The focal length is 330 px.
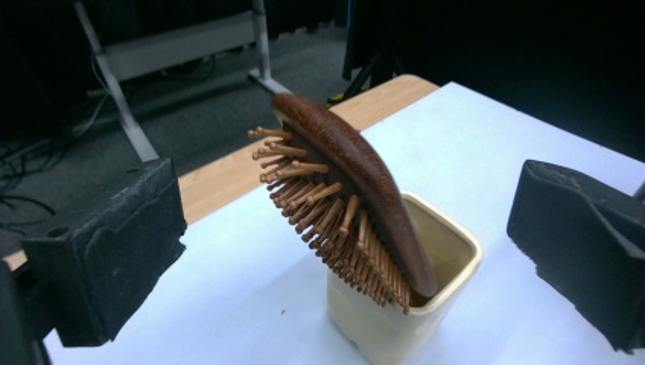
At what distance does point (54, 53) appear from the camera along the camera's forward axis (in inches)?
50.94

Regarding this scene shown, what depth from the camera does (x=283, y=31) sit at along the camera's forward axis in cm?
235.8

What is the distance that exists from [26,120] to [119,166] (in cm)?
35.2

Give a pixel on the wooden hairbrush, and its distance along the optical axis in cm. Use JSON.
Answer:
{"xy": [358, 198], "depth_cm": 11.7}

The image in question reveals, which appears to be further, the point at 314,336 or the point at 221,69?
the point at 221,69

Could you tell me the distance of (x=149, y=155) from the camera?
1.388m

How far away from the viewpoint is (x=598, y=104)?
27.95 inches

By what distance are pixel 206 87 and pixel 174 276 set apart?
1.759 meters

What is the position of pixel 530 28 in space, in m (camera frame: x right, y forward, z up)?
(0.498, 0.785, 0.371)

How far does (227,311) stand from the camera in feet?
0.970

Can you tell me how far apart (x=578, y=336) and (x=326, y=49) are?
2.258 m

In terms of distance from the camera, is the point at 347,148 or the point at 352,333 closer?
the point at 347,148

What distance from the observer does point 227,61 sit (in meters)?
2.120

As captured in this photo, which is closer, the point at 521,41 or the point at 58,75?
the point at 521,41

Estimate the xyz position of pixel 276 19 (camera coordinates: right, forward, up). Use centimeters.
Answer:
(-31.9, 225.6, 112.4)

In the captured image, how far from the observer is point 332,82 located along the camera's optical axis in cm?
193.7

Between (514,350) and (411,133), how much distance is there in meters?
0.310

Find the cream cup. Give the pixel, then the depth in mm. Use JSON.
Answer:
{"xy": [448, 257], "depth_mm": 247}

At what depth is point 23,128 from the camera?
1.291 meters
